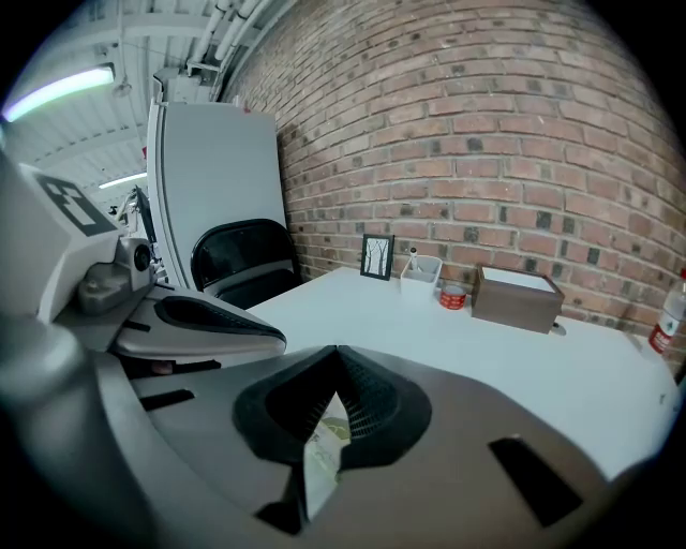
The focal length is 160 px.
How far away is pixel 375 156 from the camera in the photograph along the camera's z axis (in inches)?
17.80

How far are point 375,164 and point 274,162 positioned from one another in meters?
0.483

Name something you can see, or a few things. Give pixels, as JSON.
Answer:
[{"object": "pack", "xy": [321, 451]}]

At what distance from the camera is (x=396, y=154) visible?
413 millimetres

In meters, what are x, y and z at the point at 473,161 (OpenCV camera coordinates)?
(0.329, -0.271, 0.292)

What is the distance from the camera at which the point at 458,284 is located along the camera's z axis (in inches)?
16.47

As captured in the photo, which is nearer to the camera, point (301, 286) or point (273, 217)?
point (301, 286)

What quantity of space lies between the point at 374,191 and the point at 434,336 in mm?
454

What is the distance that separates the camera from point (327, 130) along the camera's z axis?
518 mm

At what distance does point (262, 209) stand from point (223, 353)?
716 millimetres

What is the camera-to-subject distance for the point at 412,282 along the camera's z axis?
0.389 meters

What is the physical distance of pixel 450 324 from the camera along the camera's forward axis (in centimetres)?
30.4

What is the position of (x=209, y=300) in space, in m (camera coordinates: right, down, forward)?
(-0.101, 0.024, 0.103)

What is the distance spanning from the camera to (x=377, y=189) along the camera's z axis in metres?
0.491

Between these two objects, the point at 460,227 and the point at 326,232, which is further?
the point at 326,232

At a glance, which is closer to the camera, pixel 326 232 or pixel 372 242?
pixel 372 242

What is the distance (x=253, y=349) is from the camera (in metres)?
0.087

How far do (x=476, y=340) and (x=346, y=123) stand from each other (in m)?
0.736
